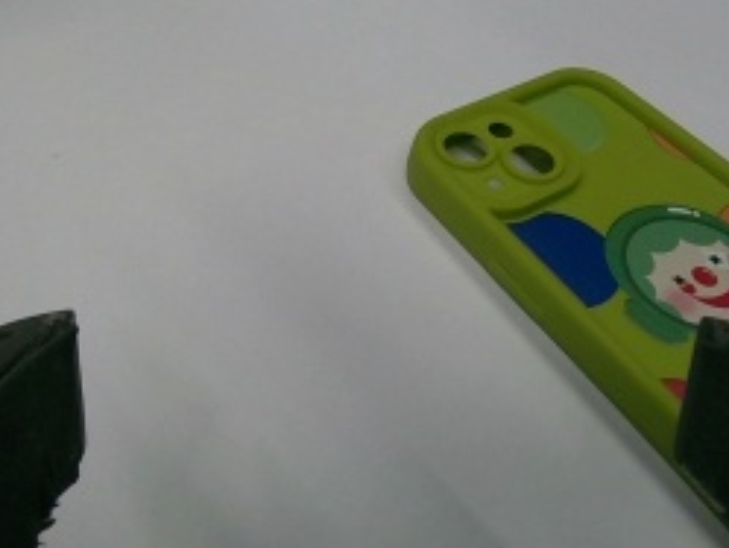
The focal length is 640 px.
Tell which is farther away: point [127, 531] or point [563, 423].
Point [563, 423].
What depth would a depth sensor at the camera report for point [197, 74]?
8.4 inches.
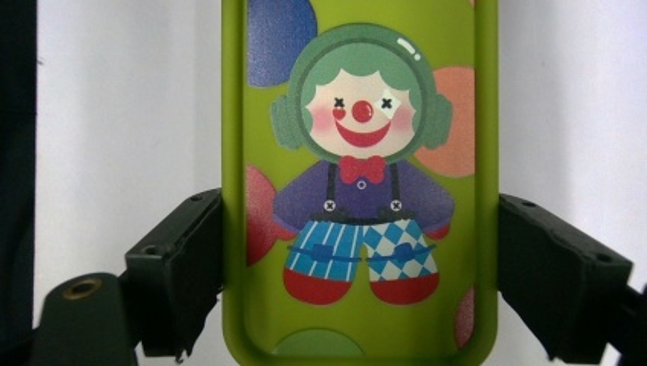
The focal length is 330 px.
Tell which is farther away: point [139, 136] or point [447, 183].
Point [139, 136].
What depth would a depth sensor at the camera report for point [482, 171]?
3.4 inches.
